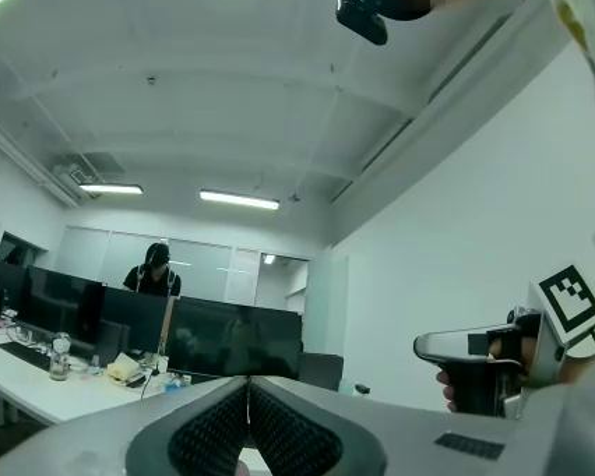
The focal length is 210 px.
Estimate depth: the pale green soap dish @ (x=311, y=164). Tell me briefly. This image doesn't seem to have a pale green soap dish in it.
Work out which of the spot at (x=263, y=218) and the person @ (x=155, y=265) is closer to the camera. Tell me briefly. Closer: the person @ (x=155, y=265)
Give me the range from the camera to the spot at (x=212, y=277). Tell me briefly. The spot at (x=212, y=277) sits about 3.23m away.
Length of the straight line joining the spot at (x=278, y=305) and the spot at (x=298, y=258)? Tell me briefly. Close to 0.92m.
